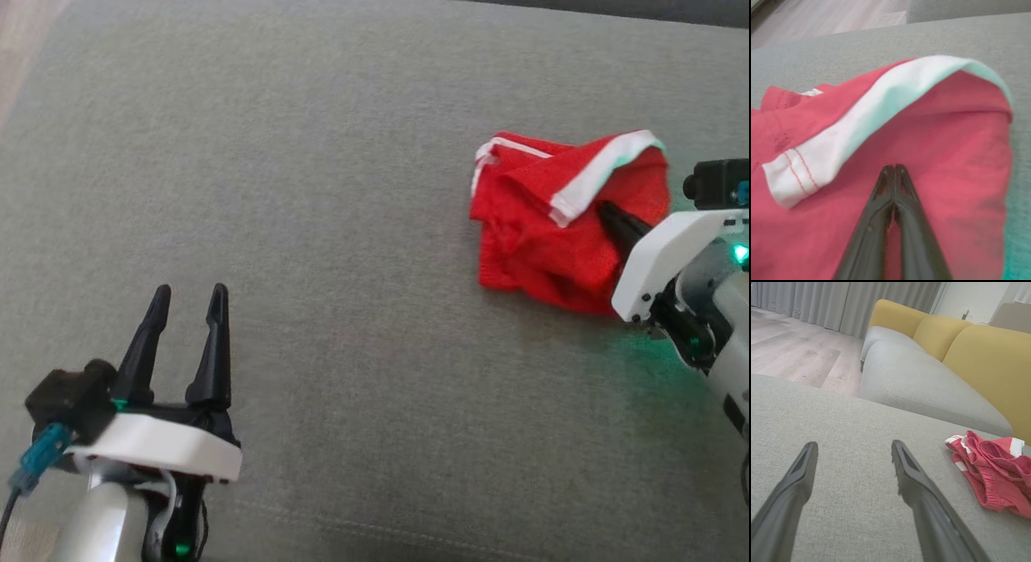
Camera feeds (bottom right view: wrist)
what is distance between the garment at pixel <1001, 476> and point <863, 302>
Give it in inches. 149 inches.
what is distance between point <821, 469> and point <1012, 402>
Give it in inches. 37 inches.
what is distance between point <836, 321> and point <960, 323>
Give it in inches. 98 inches.
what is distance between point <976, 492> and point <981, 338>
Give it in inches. 50 inches.
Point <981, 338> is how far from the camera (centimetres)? 132 centimetres.
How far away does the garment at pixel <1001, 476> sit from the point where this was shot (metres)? 0.27 metres.
